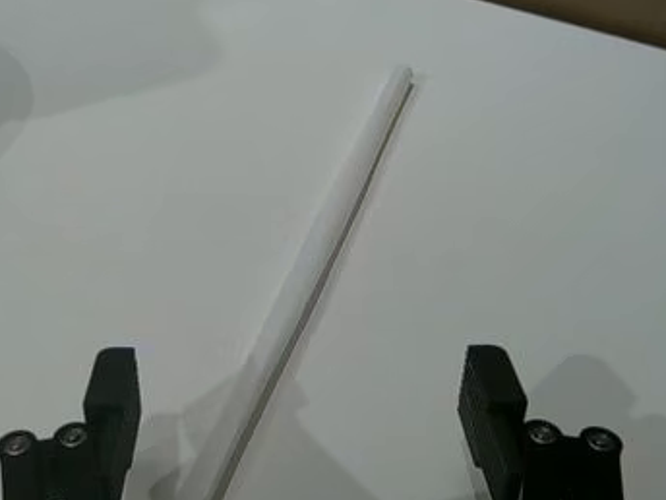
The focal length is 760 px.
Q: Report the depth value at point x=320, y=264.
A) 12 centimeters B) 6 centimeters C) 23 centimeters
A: C)
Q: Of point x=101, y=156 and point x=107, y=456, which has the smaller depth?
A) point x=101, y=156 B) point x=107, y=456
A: B)
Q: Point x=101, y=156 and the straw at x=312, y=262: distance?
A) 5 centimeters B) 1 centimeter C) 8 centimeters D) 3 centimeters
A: C)
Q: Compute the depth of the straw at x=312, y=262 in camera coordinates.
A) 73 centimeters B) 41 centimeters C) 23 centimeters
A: C)
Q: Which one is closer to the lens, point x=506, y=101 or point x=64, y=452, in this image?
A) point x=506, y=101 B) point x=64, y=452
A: B)
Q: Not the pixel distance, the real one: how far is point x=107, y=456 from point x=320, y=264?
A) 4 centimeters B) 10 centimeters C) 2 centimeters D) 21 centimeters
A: B)
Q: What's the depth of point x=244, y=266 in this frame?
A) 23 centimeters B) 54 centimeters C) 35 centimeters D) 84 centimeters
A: A)
